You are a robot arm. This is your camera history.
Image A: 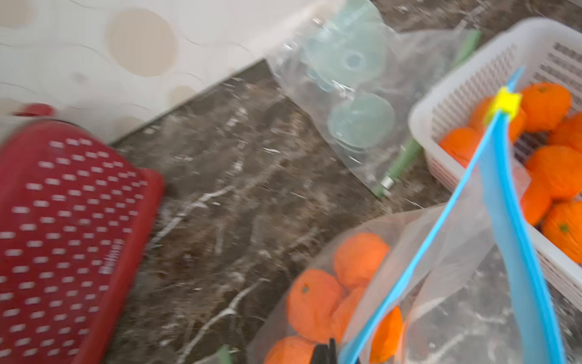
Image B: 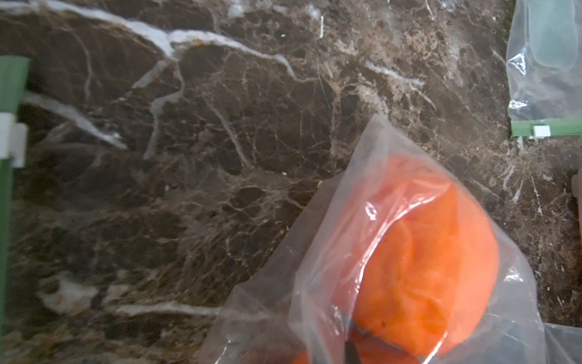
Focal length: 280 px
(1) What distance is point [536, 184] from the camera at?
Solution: 22.0 cm
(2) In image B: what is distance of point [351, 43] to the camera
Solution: 17.2 cm
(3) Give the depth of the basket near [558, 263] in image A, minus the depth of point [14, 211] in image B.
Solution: 10.6 cm
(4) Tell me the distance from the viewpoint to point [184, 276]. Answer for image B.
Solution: 12.9 cm
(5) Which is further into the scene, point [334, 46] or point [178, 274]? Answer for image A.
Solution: point [334, 46]
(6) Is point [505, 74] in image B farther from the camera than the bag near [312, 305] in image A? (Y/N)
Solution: N
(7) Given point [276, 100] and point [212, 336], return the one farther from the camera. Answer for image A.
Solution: point [276, 100]
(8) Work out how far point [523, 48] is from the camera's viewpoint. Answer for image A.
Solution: 37.0 cm
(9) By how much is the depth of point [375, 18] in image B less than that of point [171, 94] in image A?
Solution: 43.0 cm
